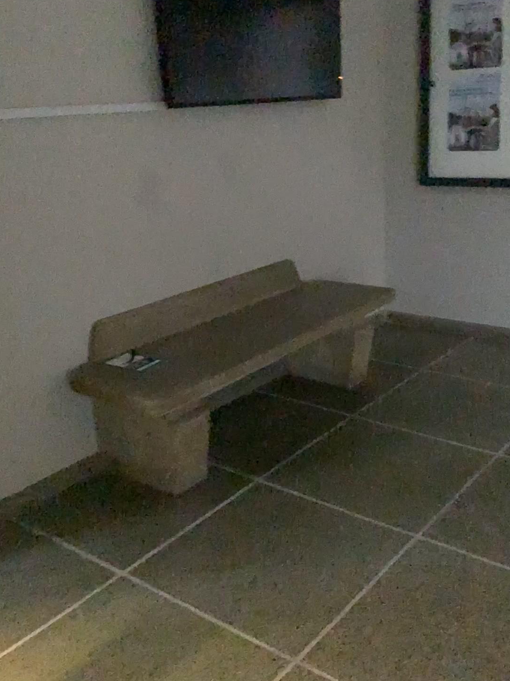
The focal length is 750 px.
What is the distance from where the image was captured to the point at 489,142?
4.07 m

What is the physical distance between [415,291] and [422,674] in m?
3.00

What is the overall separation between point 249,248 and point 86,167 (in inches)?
41.9

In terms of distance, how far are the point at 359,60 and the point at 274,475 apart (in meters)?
2.43

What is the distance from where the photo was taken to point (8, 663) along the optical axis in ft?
6.79

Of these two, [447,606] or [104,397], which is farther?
[104,397]

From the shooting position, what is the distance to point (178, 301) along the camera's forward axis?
332cm

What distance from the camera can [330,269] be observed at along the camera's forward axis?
14.0 feet

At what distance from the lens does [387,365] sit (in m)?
4.00

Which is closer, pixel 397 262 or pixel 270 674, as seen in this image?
pixel 270 674

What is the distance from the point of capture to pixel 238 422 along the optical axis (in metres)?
3.44

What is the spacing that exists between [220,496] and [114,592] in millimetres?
625

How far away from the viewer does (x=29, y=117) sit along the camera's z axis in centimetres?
261

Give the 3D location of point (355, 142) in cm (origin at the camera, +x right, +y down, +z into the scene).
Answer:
(56, -111, 418)

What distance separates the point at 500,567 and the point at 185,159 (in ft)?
6.67

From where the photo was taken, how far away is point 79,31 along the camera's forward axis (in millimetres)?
2698

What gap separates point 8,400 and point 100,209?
31.5 inches

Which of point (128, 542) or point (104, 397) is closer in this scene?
point (128, 542)

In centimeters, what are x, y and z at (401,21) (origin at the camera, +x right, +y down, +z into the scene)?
(84, -182, 421)

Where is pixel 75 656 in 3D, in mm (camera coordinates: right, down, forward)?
(-485, 852, 2081)

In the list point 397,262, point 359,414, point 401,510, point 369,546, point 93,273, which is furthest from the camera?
point 397,262

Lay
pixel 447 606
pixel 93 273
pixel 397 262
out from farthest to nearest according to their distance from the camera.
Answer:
pixel 397 262, pixel 93 273, pixel 447 606

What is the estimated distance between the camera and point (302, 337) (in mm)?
3241
